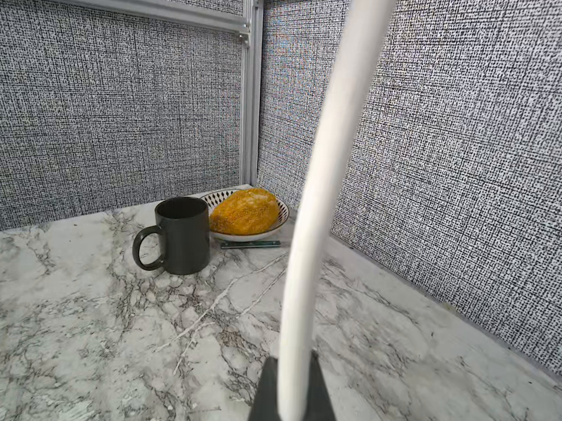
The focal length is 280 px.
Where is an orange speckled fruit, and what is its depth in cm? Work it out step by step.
Pixel: (247, 214)
Opposite edges: (240, 190), (247, 234)
Size in pixels = sqrt((247 - 240)^2 + (234 - 190)^2) = 45 px
Actual size ≈ 8.8 cm
Depth = focal length * actual size / size in pixels = 280 * 8.8 / 45 = 54.8 cm
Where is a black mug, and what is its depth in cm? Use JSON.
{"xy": [191, 224], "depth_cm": 43.3}
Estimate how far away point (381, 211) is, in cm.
57.4
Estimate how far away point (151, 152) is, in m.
0.698
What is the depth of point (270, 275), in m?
0.485
